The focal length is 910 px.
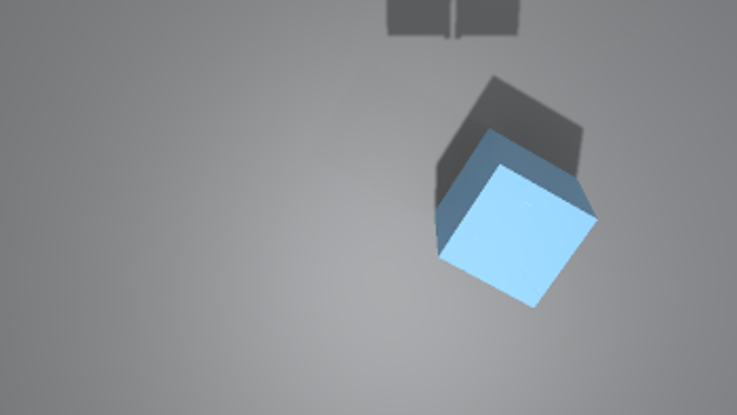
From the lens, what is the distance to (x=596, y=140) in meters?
0.22

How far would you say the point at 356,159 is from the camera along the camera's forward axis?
8.74 inches

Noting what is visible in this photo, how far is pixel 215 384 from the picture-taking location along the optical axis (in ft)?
0.81

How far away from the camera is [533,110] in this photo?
216 millimetres

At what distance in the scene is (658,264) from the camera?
23.0cm

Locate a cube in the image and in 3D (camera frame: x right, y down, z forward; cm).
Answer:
[512,220], at (3.2, 0.3, 19.9)

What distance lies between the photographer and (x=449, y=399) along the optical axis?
248mm

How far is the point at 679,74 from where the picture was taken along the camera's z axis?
211mm

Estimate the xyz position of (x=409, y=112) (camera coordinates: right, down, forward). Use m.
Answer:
(0.010, -0.023, 0.217)

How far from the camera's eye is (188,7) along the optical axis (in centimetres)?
20.9

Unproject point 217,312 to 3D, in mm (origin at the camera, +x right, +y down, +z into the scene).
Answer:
(-39, 27, 240)
